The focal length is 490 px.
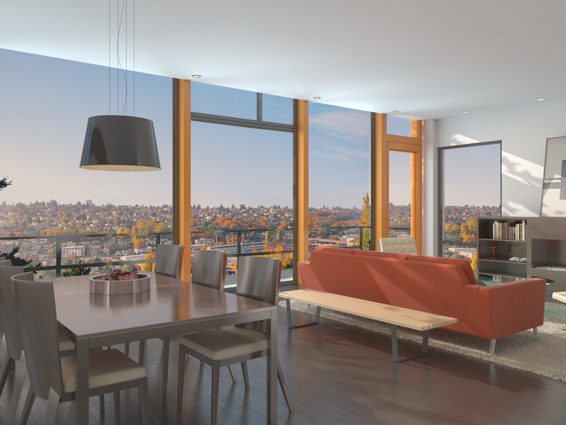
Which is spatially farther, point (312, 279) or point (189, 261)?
point (189, 261)

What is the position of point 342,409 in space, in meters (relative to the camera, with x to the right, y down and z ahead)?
(0.39, 1.31, 3.20)

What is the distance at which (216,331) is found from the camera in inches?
130

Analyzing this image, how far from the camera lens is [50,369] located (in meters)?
2.33

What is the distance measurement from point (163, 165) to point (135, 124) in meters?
3.68

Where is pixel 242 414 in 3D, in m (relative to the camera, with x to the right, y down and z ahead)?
(-0.26, 1.31, 3.12)

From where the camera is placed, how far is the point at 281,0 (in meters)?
4.33

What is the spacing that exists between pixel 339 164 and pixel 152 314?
6.73 m

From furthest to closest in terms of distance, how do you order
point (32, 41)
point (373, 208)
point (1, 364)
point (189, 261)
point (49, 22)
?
point (373, 208)
point (189, 261)
point (32, 41)
point (49, 22)
point (1, 364)

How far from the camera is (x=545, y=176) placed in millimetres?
8204

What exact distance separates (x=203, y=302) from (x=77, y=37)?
3694 mm

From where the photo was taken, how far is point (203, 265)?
4.03 m

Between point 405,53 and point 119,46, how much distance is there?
3.33m

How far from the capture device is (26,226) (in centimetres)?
596

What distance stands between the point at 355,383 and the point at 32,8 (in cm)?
433

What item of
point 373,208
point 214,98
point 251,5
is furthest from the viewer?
point 373,208

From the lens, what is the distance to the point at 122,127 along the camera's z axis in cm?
335

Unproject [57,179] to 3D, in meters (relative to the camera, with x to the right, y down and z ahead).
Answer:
(-2.84, -0.37, 6.17)

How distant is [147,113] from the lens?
271 inches

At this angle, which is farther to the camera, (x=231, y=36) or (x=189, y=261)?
(x=189, y=261)

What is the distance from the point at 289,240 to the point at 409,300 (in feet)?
12.3

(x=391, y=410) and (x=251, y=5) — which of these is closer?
(x=391, y=410)

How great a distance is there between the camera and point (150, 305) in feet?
9.89
